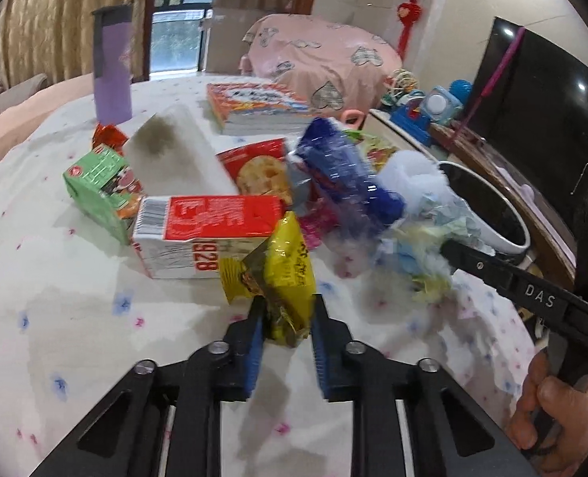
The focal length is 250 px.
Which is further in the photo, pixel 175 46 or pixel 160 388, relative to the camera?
pixel 175 46

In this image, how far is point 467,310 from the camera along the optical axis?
178 mm

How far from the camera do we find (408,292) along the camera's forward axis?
18.0cm

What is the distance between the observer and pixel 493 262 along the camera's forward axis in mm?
118

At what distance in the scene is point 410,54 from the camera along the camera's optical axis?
1.150 m

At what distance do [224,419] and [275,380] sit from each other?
36 millimetres

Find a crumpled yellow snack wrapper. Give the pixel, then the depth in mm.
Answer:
(287, 272), 105 mm

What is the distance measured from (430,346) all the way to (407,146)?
120.3 cm

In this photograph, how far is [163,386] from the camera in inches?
2.37

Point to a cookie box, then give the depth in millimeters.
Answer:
(256,164), 166 millimeters

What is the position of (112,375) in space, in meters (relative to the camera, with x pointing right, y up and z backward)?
(-0.099, -0.076, -0.093)

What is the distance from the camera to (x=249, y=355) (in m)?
0.076

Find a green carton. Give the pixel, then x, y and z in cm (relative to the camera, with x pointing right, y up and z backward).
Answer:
[100,185], at (-14.7, 4.1, -14.3)

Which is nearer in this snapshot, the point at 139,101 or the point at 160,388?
the point at 160,388

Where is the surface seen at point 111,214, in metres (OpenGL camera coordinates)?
(-0.128, 0.017, -0.138)

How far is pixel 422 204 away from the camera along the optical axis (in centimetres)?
16.8

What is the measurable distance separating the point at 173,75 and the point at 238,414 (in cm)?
359.2

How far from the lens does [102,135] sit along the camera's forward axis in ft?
0.537

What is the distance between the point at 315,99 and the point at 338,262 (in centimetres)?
137.1

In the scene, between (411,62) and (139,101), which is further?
(411,62)
